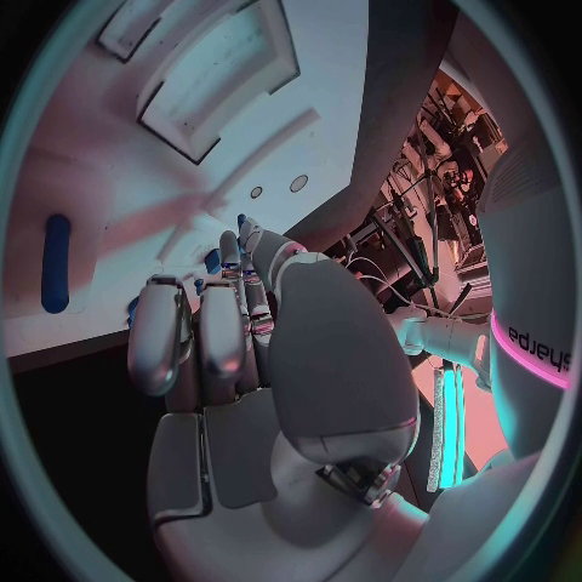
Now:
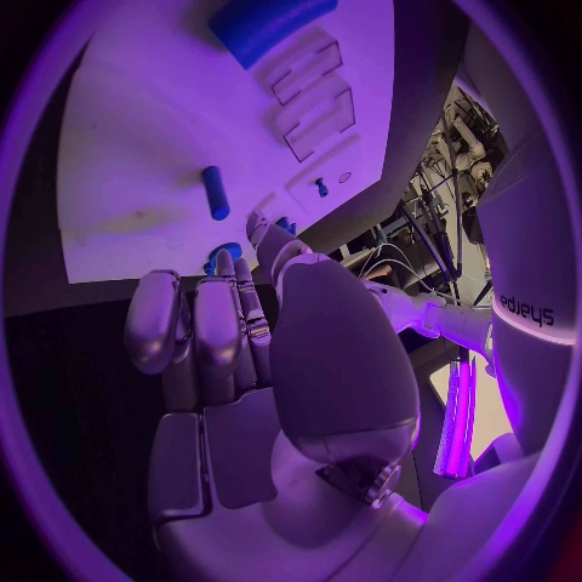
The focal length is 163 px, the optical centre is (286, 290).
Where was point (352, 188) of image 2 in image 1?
[313, 199]
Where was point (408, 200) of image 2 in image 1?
[378, 207]
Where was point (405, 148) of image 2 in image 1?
[381, 143]
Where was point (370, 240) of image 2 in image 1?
[340, 249]
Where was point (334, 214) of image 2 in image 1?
[292, 232]
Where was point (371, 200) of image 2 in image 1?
[339, 211]
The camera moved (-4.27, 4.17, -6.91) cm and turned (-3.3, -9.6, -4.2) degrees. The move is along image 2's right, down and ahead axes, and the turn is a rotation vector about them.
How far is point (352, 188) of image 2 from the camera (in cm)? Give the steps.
Match in image 1: (313, 199)
Lens distortion: too large to triangulate
Estimated depth: about 26.8 cm
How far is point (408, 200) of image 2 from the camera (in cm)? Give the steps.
Match in image 1: (378, 207)
Lens distortion: too large to triangulate
Estimated depth: about 56.8 cm
